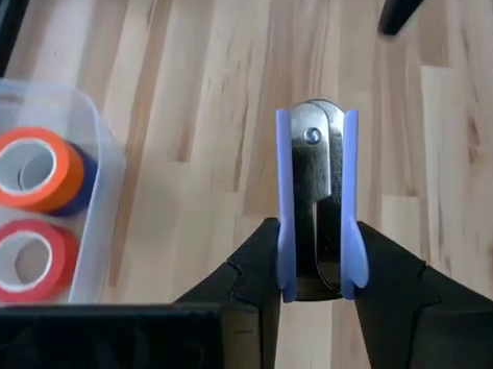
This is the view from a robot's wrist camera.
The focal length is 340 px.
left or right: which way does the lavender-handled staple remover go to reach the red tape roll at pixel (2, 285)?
left

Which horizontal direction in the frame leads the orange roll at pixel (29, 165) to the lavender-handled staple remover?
right

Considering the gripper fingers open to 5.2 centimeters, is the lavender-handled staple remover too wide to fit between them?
nope

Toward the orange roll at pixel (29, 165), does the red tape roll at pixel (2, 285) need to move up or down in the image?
up

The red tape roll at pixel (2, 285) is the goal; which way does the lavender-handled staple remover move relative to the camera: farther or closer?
farther

